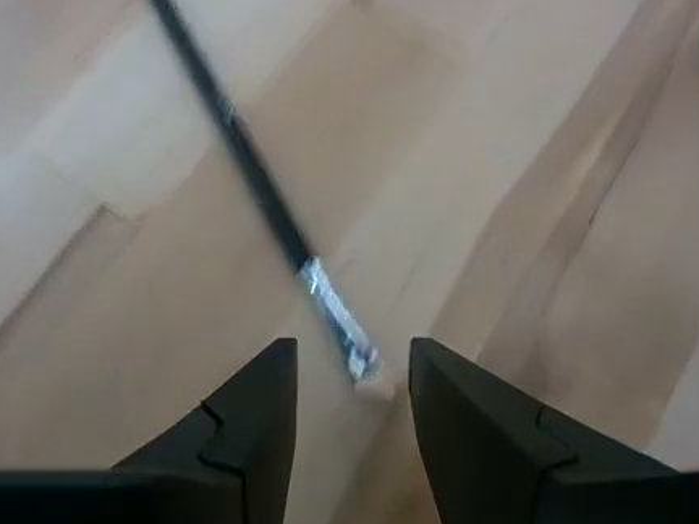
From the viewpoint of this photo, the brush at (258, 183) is 5.4in away.
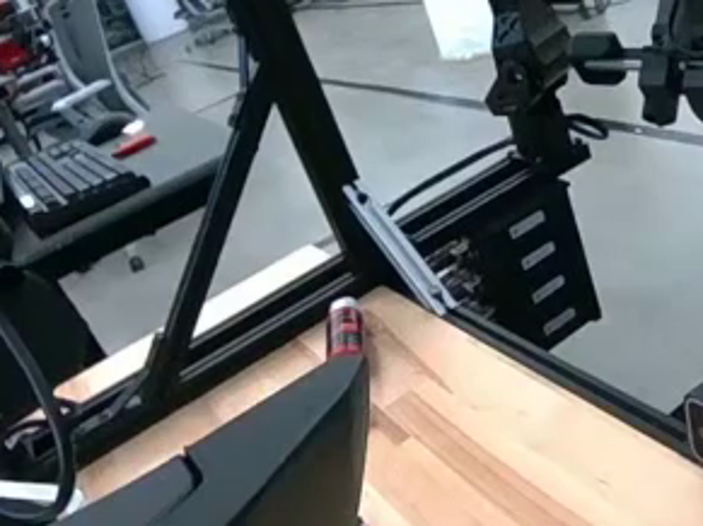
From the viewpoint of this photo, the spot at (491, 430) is 20.6in away.
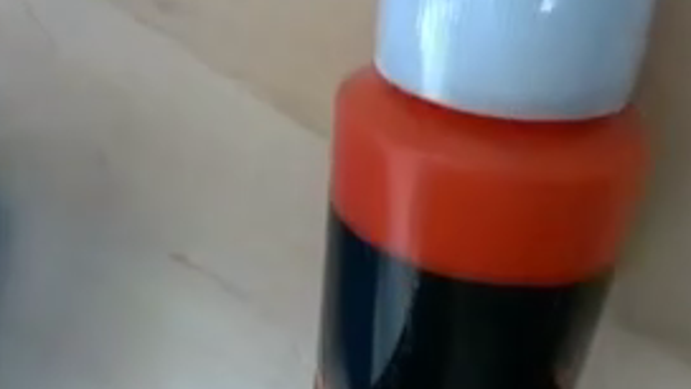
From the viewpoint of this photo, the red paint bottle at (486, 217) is 2.8in away.
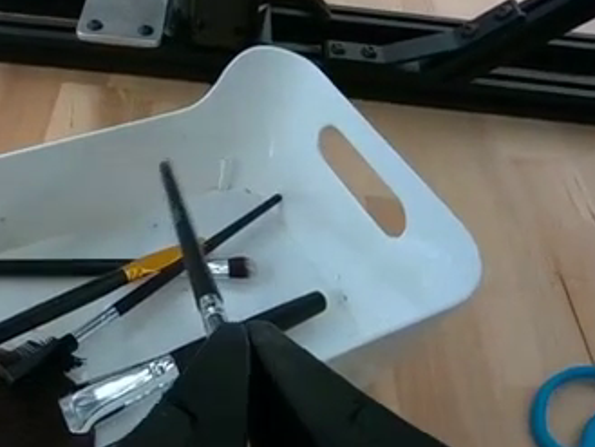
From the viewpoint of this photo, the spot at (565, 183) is 14.5in away.
